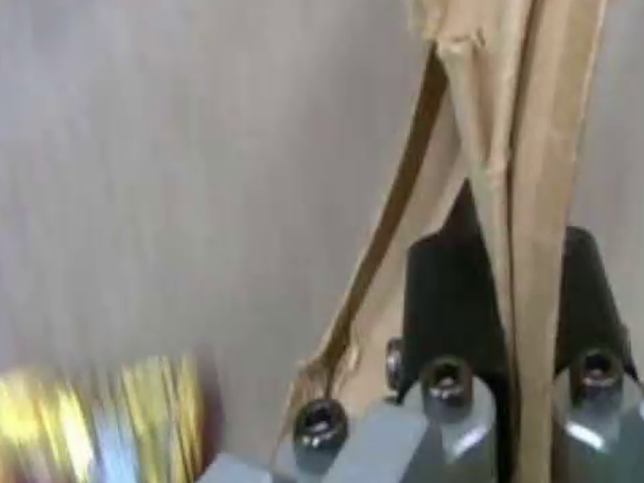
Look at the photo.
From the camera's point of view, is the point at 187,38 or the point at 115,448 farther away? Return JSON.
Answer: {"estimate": "point at 187,38"}
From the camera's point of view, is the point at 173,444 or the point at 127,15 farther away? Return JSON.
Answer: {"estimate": "point at 127,15"}
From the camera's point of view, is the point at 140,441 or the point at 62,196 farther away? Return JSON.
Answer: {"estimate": "point at 62,196"}
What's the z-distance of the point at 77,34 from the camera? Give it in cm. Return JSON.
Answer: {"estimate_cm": 38.0}
